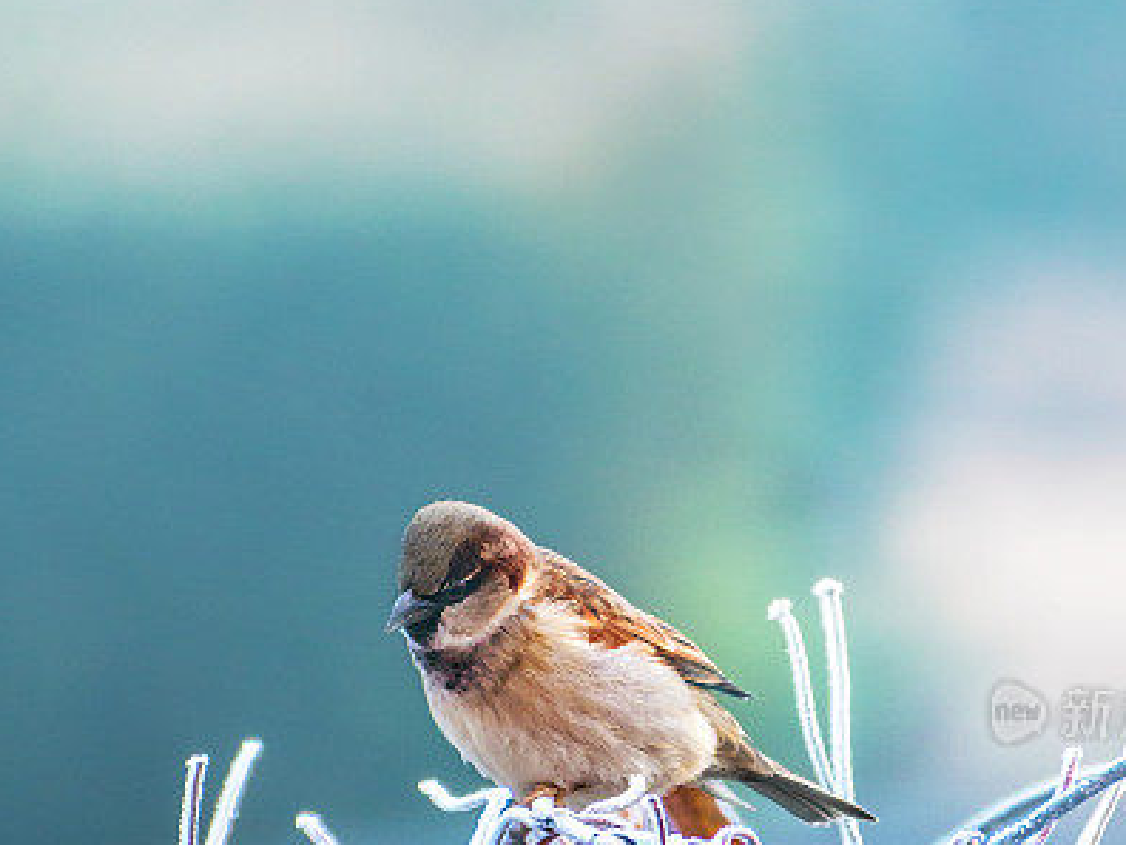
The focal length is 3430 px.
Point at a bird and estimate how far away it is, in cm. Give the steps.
Pixel: (570, 675)
Edges: (399, 567), (871, 817)
Size in the image = sqrt((871 - 399)**2 + (817 - 567)**2) = 534 px
True size ~ 13.3 cm
Depth = focal length * true size / size in the image = 3430 * 13.3 / 534 = 85.4 cm
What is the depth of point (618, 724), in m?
0.853
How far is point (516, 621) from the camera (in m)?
0.855
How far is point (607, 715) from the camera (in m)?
0.854
